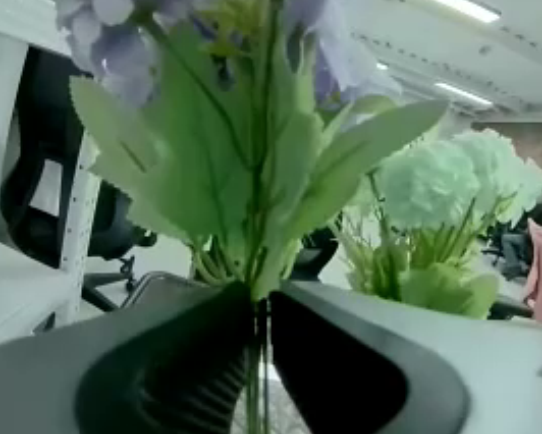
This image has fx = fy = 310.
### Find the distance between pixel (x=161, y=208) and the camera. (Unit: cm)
10.6 centimetres

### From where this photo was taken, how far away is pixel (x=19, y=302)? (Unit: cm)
36.0 centimetres

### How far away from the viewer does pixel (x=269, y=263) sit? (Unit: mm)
110 millimetres

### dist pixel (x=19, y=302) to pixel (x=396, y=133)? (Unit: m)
0.492 metres

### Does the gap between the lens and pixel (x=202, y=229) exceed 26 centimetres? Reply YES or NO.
NO

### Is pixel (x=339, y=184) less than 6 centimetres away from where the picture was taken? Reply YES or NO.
NO

